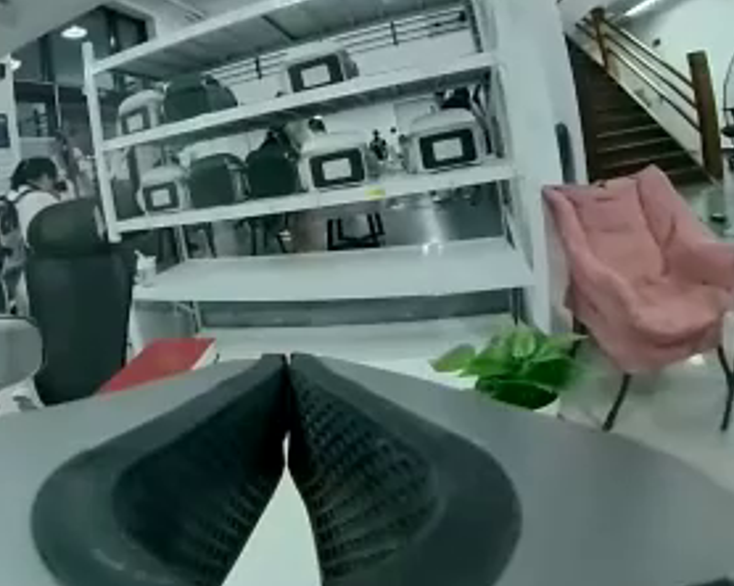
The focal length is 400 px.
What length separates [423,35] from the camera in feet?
20.670

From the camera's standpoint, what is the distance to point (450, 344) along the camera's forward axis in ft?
7.059

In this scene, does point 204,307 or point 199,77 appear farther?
point 204,307

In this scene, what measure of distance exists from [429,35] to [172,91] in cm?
631.8

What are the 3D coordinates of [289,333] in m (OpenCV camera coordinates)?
(-0.474, 0.264, 2.522)

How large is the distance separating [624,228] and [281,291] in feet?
5.301

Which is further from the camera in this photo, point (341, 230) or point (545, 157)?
point (341, 230)

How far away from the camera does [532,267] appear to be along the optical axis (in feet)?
5.349

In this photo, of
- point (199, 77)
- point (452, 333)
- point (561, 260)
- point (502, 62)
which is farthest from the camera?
point (452, 333)

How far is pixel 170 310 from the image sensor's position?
97.74 inches

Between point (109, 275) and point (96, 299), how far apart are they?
0.285 ft

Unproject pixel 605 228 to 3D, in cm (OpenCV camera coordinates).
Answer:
(112.0, -24.1, 179.1)

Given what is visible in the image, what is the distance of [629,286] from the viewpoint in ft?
4.613

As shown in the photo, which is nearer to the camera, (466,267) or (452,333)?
(466,267)

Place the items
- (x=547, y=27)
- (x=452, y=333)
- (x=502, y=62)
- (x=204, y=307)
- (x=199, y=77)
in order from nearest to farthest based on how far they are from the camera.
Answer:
(x=502, y=62) → (x=199, y=77) → (x=452, y=333) → (x=204, y=307) → (x=547, y=27)

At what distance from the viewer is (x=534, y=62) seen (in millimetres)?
1612

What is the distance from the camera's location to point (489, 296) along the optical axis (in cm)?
236.0

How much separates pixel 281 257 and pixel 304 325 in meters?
0.514

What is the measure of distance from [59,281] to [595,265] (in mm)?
1901

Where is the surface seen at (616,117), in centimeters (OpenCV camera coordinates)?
(296.6, -179.3, 407.2)

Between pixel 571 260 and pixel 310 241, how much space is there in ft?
7.914

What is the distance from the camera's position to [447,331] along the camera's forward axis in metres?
2.276

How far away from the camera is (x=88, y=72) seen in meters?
1.483
